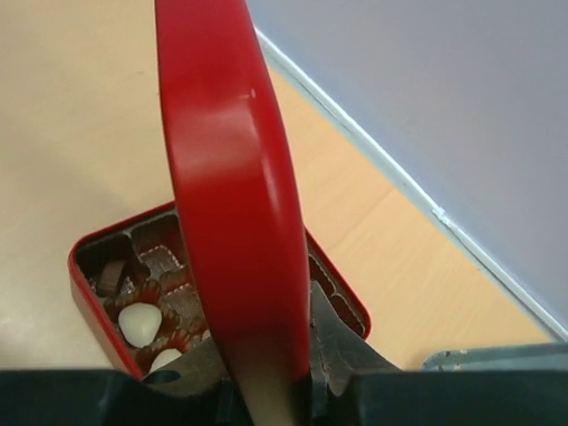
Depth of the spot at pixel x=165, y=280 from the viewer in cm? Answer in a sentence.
The estimated depth of the spot at pixel x=165, y=280 from the camera is 35.6 centimeters.
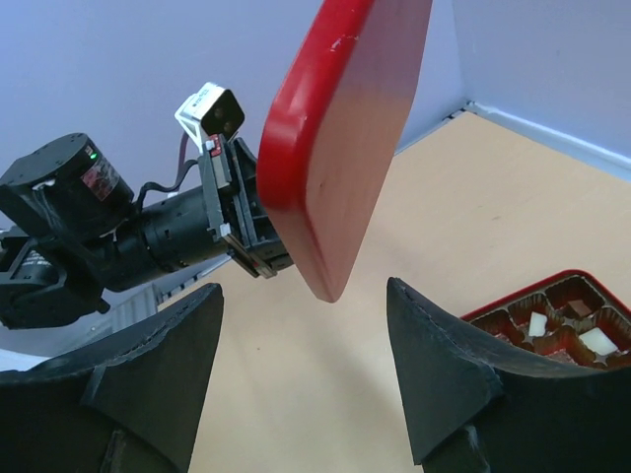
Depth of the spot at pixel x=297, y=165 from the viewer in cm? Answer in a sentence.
The estimated depth of the spot at pixel x=297, y=165 from the camera is 10.4 centimeters.
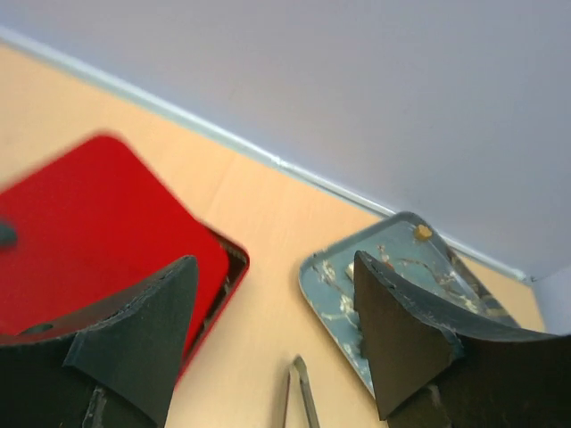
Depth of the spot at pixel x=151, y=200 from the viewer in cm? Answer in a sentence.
The estimated depth of the spot at pixel x=151, y=200 from the camera is 32.6 centimeters.
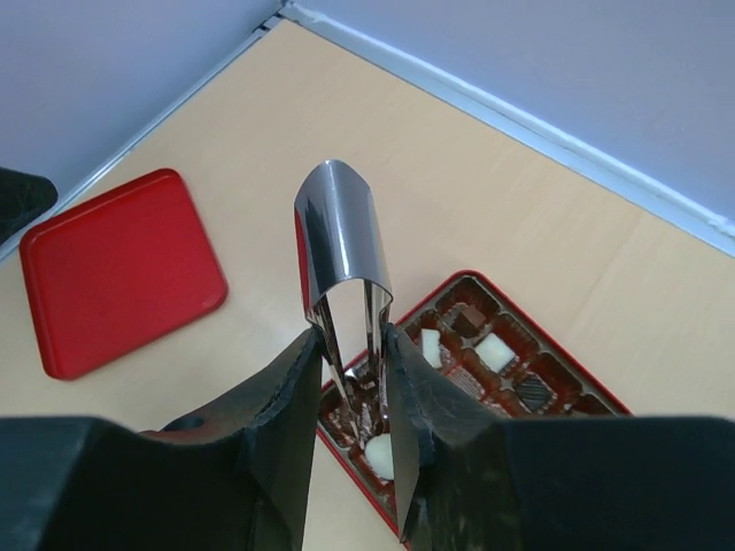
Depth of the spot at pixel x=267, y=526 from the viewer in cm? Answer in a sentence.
The estimated depth of the spot at pixel x=267, y=526 from the camera is 7.0 centimeters.
